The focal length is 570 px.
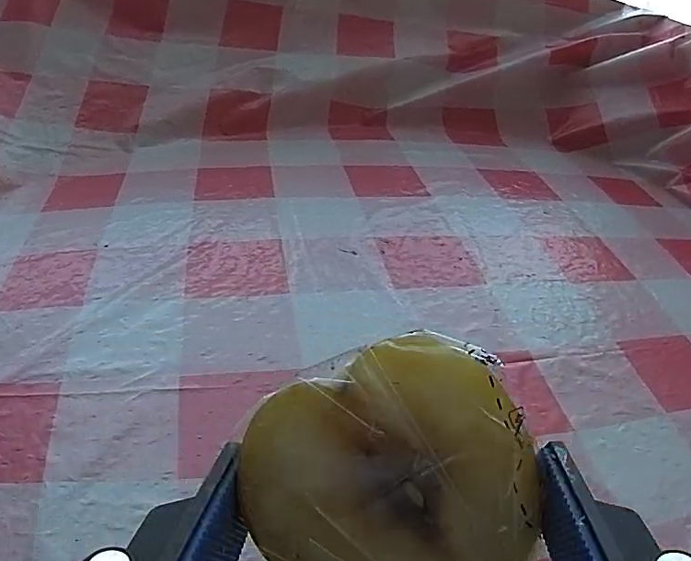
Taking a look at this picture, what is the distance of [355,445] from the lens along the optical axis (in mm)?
107

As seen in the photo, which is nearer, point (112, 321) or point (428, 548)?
point (428, 548)

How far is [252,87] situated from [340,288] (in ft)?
0.876

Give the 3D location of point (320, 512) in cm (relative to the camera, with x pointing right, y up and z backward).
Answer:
(-0.5, -4.4, -10.2)

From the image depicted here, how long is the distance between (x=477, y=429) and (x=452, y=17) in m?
0.544

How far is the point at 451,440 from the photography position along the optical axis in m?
0.108

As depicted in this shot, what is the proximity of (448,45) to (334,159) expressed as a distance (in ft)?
0.664

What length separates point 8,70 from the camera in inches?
16.70

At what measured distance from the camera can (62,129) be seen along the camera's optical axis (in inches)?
16.61

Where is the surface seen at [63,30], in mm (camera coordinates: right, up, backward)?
(-270, 236, -451)

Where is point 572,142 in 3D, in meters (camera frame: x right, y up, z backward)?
(0.228, 0.144, -0.531)

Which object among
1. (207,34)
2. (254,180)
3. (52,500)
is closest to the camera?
(52,500)

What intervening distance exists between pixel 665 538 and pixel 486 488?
0.142m

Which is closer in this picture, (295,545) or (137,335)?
(295,545)

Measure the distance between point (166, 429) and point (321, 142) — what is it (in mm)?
324

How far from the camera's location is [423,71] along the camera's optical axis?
53.0cm

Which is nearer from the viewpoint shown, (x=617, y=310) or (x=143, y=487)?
(x=143, y=487)

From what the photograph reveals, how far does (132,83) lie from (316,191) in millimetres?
216

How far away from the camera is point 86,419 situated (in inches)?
8.61

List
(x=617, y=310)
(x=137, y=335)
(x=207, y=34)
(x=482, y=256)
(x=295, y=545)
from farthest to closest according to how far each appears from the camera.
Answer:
(x=207, y=34) > (x=482, y=256) > (x=617, y=310) > (x=137, y=335) > (x=295, y=545)

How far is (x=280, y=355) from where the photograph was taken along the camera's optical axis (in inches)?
10.26

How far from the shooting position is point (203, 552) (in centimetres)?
8.4

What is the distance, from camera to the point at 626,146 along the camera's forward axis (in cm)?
50.9
